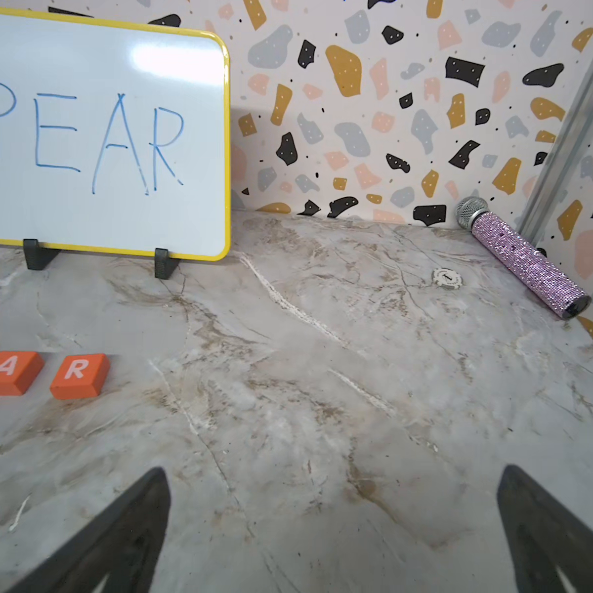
Counting only the direction the gripper points, the block at pixel (7, 377) is ahead of the jaw tips by 13.5 cm.
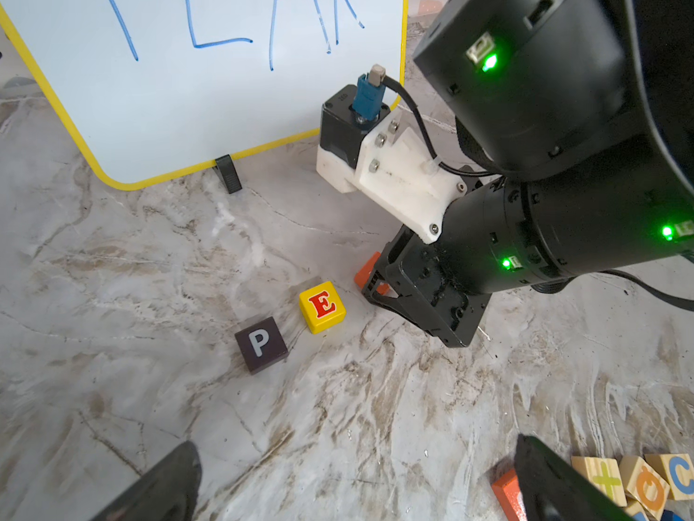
Counting only the direction the gripper points, the black block at pixel (261, 342) is ahead of the jaw tips by 12.4 cm.
